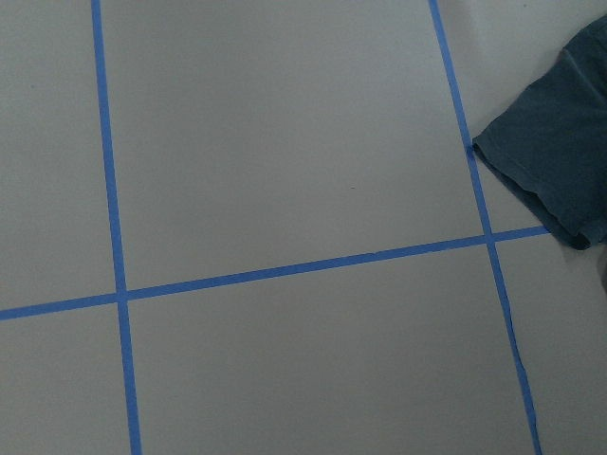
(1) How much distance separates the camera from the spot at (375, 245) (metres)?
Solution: Close to 0.483 m.
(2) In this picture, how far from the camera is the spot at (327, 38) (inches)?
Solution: Depth: 20.6 in.
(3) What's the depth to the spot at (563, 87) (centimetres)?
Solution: Its depth is about 53.4 cm.
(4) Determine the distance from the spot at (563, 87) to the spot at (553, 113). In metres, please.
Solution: About 0.037 m apart.
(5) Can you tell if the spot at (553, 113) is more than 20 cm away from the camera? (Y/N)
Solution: Y
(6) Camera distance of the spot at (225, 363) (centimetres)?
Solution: The camera is 44.9 cm from the spot at (225, 363).
